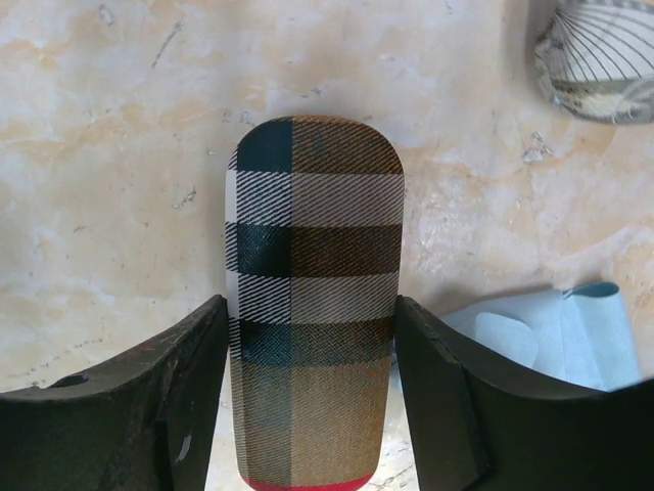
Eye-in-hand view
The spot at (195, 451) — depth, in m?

roughly 0.094 metres

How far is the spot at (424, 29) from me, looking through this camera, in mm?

roughly 144 millimetres

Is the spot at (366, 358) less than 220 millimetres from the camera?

yes

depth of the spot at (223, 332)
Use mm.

roughly 129 millimetres

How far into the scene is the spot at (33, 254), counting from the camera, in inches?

roughly 6.5 inches

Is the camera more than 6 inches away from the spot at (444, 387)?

no

